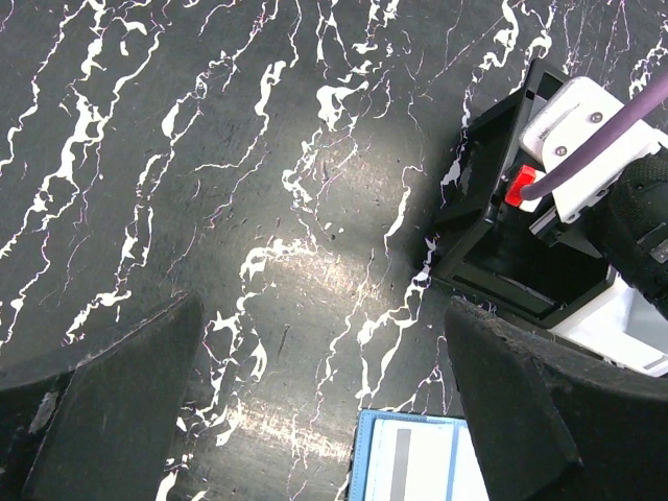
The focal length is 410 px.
Along the camera's viewing axis, point (203, 200) is 312 mm out.
When point (524, 362) and point (86, 121) are compared by camera distance, the farther is point (86, 121).
The estimated depth of point (403, 254) from the camera is 349 mm.
The depth of point (241, 267) is 314 mm.
Point (559, 467) sits 75 mm from the camera.
The depth at point (40, 366) is 82 mm.
From point (524, 362) to point (203, 200) it is 270 mm.
